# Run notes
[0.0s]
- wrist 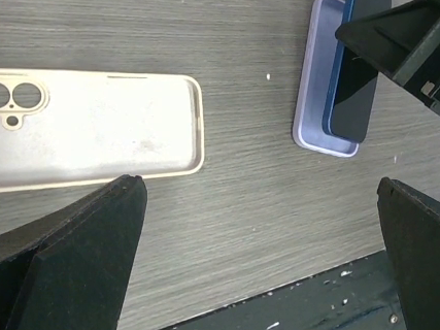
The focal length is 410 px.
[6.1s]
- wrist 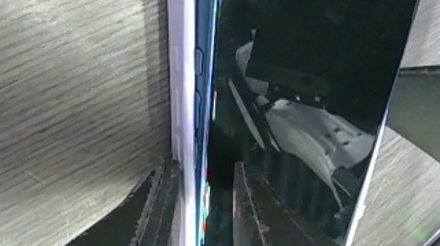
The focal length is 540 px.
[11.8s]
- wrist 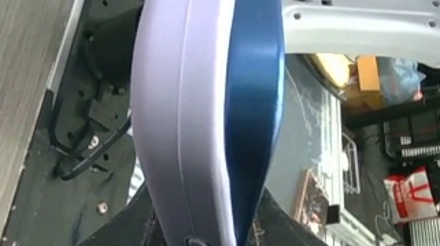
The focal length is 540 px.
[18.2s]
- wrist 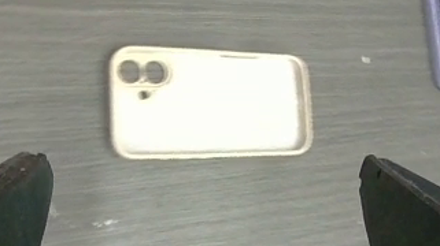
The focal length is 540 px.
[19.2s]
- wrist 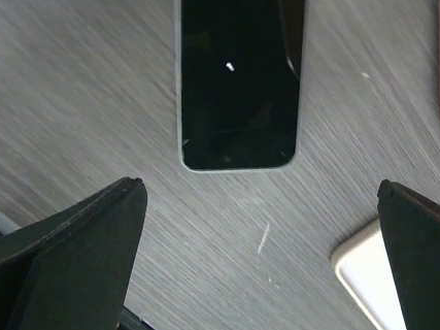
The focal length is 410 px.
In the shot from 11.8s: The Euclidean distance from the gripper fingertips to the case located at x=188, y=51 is 88 mm.
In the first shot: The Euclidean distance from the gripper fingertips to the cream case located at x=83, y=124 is 180 mm.
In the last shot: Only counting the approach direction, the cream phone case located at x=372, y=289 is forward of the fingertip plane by 26 mm.
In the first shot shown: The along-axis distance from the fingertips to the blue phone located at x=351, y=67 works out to 194 mm.
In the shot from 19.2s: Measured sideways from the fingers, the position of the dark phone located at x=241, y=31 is 11 mm to the left.
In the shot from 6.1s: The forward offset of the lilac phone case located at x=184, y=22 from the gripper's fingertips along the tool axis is 9 mm.
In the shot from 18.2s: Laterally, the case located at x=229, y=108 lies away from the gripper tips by 14 mm to the right.
